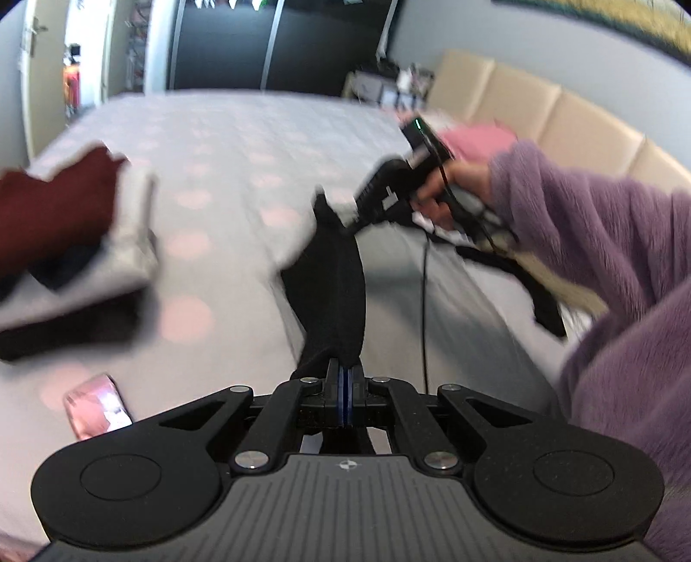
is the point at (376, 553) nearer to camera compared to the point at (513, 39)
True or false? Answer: true
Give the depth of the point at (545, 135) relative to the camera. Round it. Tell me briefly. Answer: Somewhere near 1.15 m.
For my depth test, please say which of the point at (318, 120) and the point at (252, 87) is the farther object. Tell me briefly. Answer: The more distant is the point at (252, 87).
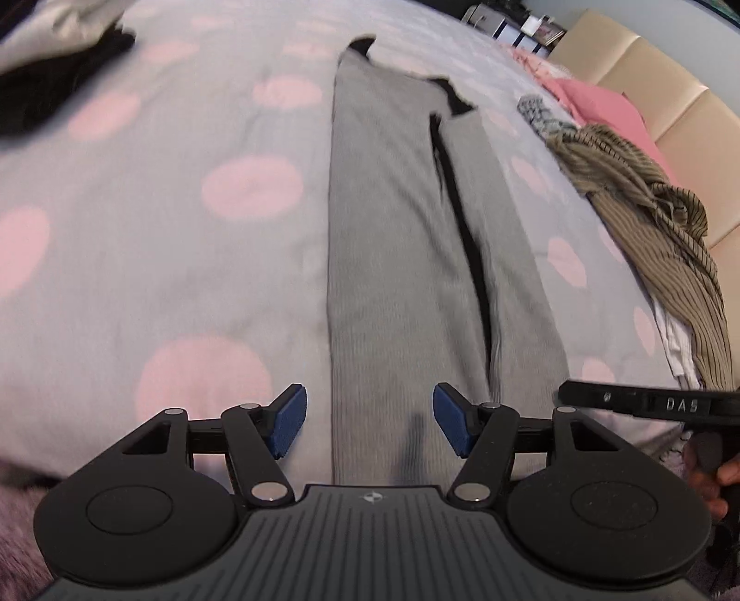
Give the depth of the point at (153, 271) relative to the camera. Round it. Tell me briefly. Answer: Somewhere near 0.17 m.
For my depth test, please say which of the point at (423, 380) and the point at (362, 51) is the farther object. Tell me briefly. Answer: The more distant is the point at (362, 51).
